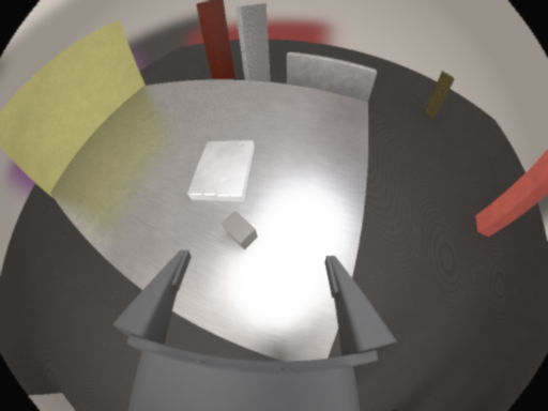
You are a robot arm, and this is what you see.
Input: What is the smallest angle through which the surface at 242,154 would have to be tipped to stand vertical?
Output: 90 deg
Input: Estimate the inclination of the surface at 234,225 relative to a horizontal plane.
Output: 0 deg
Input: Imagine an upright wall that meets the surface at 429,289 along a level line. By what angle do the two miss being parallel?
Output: 90 deg
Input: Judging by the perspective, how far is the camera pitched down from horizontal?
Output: 61 deg
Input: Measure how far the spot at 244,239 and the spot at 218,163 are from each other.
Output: 17.8 cm
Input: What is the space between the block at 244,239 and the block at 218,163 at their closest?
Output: 3.6 cm
